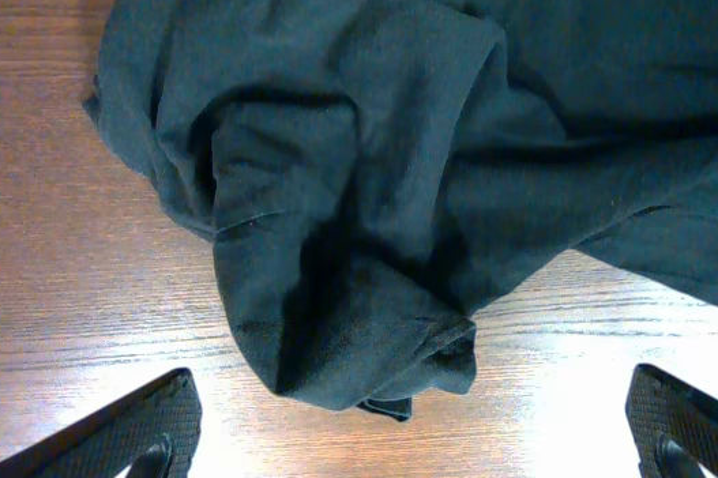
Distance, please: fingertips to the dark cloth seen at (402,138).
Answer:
16.1 cm.
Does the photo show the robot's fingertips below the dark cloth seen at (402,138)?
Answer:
Yes.
